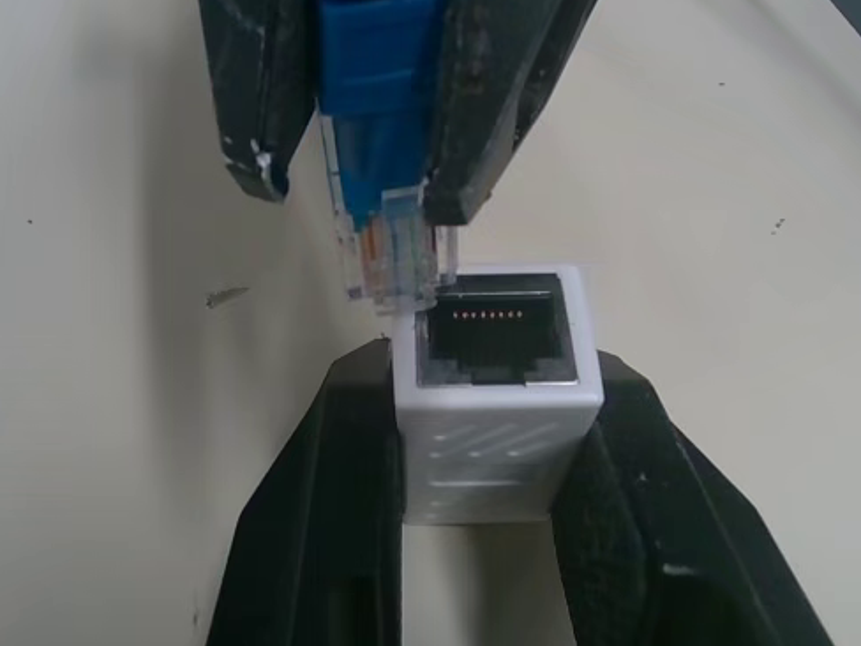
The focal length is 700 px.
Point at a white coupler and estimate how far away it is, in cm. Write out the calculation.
Pixel: (498, 385)
Edge pixels: (396, 403), (600, 386)
Span in the image = sqrt((600 - 396)^2 + (403 - 386)^2) = 205 px
Real span: about 2.1 cm
Distance from the camera = focal length * real span / span in the image = 700 * 2.1 / 205 = 7.2 cm
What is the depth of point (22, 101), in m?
0.136
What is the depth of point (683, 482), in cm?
6.5
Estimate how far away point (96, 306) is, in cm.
11.1
